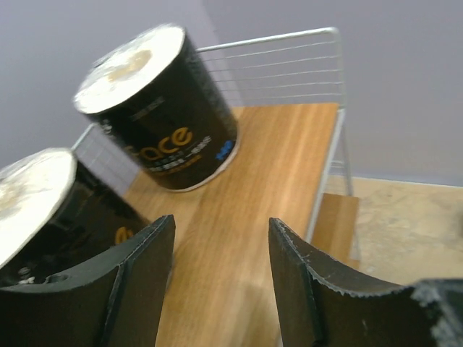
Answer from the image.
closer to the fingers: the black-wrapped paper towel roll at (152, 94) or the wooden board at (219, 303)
The wooden board.
